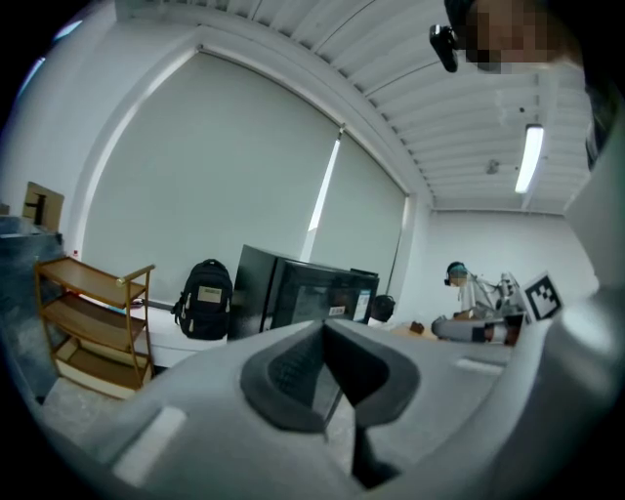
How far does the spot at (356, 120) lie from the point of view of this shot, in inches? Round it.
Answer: 56 in
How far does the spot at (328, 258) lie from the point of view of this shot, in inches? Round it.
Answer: 60 in
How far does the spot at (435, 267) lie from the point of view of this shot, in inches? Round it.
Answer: 107 in
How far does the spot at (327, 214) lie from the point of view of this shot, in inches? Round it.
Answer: 57 in
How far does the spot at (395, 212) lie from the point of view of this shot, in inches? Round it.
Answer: 91 in
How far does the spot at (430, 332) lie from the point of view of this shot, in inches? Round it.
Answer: 59 in
